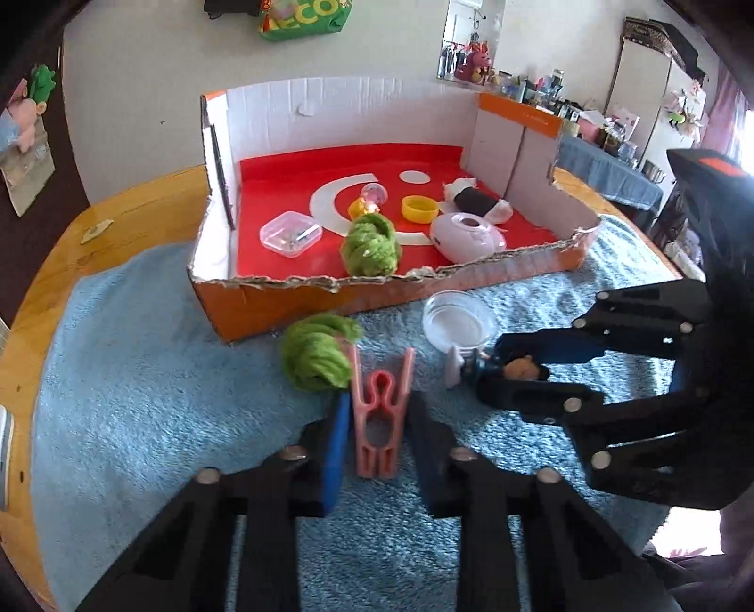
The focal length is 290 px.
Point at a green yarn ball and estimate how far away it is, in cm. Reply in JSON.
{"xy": [318, 355], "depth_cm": 10.8}
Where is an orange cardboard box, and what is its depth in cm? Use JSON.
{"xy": [301, 296], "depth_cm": 11.6}
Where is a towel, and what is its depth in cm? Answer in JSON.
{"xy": [141, 376], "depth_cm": 11.5}
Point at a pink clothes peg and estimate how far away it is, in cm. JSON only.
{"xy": [381, 419], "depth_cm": 12.0}
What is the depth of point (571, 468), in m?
0.105
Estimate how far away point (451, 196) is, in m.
0.230
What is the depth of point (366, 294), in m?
0.127
